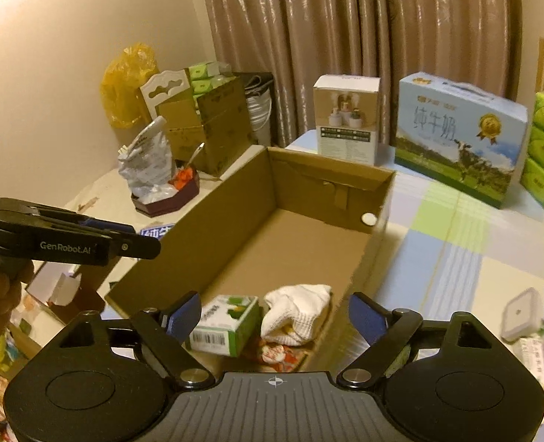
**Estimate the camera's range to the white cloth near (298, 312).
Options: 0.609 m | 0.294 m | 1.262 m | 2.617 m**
0.294 m

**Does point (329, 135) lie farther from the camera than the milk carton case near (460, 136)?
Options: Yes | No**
Yes

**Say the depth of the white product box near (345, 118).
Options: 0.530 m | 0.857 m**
0.530 m

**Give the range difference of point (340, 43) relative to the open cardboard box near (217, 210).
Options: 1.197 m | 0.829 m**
0.829 m

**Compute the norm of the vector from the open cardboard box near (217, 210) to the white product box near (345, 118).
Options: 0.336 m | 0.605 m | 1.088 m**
0.336 m

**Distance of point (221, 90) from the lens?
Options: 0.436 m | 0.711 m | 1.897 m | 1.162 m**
1.162 m

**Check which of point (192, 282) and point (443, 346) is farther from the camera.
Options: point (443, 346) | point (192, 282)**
point (192, 282)

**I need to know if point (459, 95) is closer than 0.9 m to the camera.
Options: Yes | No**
Yes

